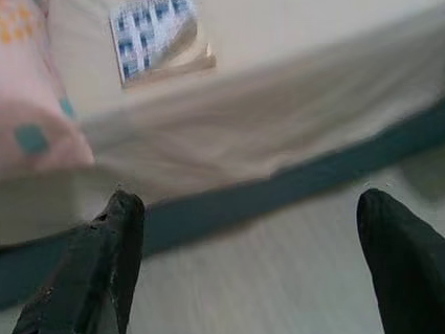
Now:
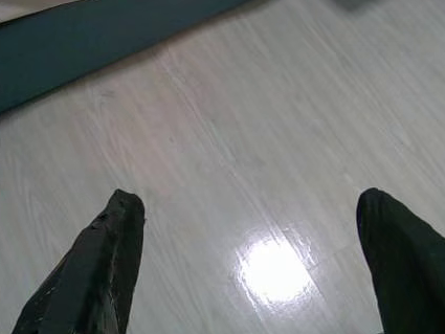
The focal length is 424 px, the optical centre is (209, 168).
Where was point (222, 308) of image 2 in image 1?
out of view
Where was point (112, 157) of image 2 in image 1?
[198, 324]
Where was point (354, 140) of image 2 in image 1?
out of view
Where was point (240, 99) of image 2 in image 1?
[321, 281]
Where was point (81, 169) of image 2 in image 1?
[168, 331]
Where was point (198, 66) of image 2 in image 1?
[283, 243]
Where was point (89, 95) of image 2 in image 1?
[183, 260]
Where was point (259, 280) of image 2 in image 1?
out of view
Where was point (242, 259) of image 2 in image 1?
out of view
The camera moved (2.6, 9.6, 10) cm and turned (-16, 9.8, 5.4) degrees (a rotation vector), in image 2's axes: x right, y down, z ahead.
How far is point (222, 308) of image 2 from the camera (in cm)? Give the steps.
Match in image 1: out of view, so can't triangulate
Depth: about 65.2 cm
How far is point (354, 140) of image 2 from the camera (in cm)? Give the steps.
Match in image 1: out of view, so can't triangulate
Depth: about 75.0 cm
